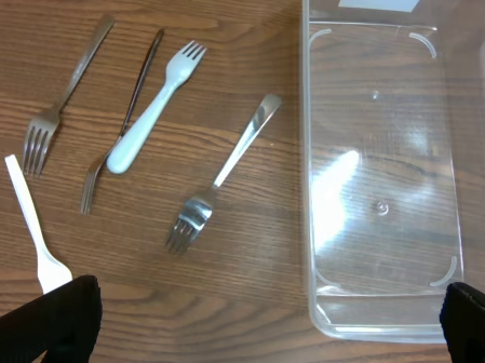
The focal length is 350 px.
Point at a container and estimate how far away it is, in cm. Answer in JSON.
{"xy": [429, 213], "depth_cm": 35.5}
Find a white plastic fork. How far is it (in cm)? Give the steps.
Location: (182, 65)
Edges: (111, 171), (196, 43)
Size in pixels = sqrt((196 - 111)^2 + (171 - 43)^2) = 154 px
Physical size ≈ 15.8 cm
Distance = focal length * physical size / size in pixels = 350 * 15.8 / 154 = 35.9 cm
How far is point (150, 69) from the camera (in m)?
0.363
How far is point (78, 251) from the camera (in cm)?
32.2
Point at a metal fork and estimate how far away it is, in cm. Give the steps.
Location: (197, 212)
Edges: (170, 252), (271, 95)
Size in pixels = sqrt((271 - 170)^2 + (252 - 95)^2) = 187 px
Physical size ≈ 18.5 cm
Distance = focal length * physical size / size in pixels = 350 * 18.5 / 187 = 34.6 cm
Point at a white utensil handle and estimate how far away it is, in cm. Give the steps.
Location: (124, 152)
Edges: (112, 171), (170, 83)
Size in pixels = sqrt((170 - 112)^2 + (171 - 83)^2) = 105 px
Physical size ≈ 10.4 cm
Distance = focal length * physical size / size in pixels = 350 * 10.4 / 105 = 34.7 cm
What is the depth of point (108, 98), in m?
0.353
